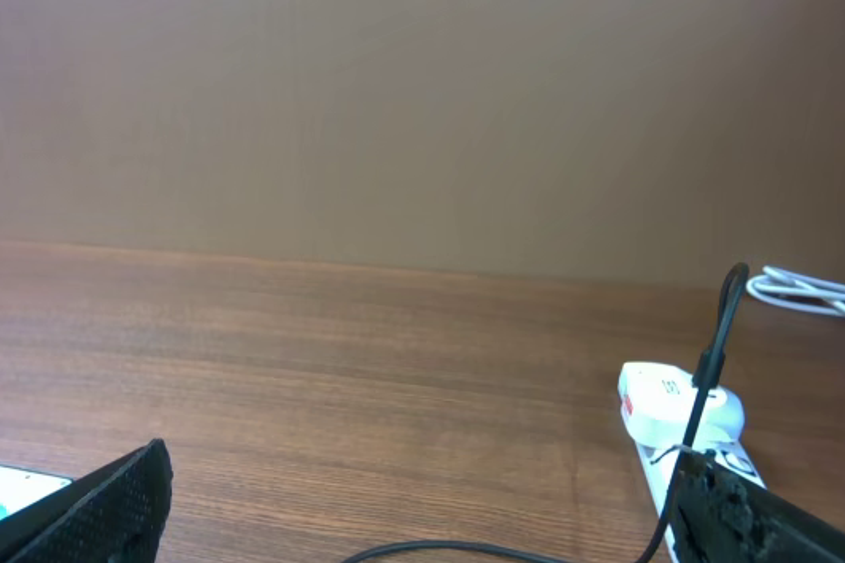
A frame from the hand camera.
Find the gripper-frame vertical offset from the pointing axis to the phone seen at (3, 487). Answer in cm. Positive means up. -17.1
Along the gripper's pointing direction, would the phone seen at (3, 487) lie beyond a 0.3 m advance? nope
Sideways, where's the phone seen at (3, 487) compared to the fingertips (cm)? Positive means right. -25.6
